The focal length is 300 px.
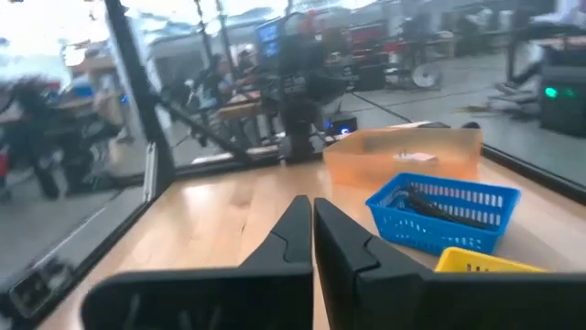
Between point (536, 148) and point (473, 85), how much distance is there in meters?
1.695

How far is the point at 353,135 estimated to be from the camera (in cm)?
69.0

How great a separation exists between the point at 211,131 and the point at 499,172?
623mm

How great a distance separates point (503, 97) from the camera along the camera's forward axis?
11.828 ft

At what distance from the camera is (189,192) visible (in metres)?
0.689

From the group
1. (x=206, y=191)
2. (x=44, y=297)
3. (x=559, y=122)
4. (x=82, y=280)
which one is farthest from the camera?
(x=559, y=122)

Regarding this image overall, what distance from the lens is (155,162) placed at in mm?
725

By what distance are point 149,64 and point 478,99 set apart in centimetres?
422.6

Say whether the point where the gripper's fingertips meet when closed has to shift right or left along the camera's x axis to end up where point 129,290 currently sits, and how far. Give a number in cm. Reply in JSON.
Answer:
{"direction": "left", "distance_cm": 3.0}

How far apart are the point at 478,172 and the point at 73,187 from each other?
95.7cm

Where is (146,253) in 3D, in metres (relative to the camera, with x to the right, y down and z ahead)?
(-0.229, 0.140, 0.470)

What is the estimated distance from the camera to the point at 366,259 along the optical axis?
6.4 centimetres

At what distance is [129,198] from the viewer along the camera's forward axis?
0.734 metres

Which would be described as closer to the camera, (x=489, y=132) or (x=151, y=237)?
(x=151, y=237)

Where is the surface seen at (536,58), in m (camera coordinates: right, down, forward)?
(2.655, -1.154, 3.222)

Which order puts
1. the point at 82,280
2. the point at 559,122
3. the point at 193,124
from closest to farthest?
the point at 82,280 < the point at 193,124 < the point at 559,122

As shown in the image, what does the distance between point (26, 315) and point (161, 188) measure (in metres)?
0.394

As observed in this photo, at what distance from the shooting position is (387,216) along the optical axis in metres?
0.372

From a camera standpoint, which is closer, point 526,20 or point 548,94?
point 548,94

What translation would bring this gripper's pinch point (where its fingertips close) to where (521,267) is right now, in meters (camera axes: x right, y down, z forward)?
(0.181, 0.067, 0.139)

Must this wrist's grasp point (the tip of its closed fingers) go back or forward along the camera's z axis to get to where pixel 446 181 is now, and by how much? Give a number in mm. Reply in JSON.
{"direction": "forward", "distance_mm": 302}

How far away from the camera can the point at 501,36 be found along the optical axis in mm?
3595

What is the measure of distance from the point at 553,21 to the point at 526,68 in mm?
481

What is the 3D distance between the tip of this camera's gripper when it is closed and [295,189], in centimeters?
50.1

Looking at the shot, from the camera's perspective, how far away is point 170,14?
0.847 meters

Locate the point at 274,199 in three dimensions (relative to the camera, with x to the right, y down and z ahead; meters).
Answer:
(-0.034, 0.068, 0.582)

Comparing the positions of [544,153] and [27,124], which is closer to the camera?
[27,124]
